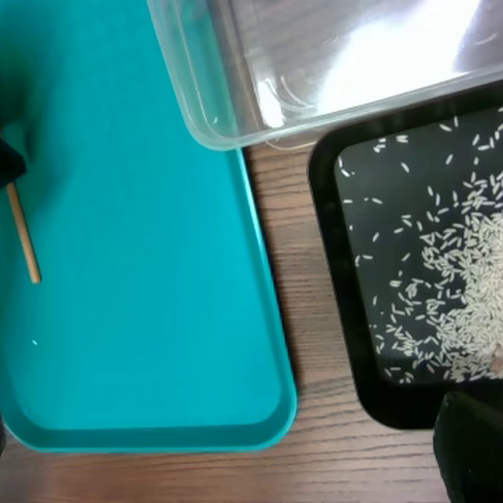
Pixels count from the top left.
Question: Under 17 centimeters from my fingertips to the teal tray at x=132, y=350? (yes/no)
Answer: no

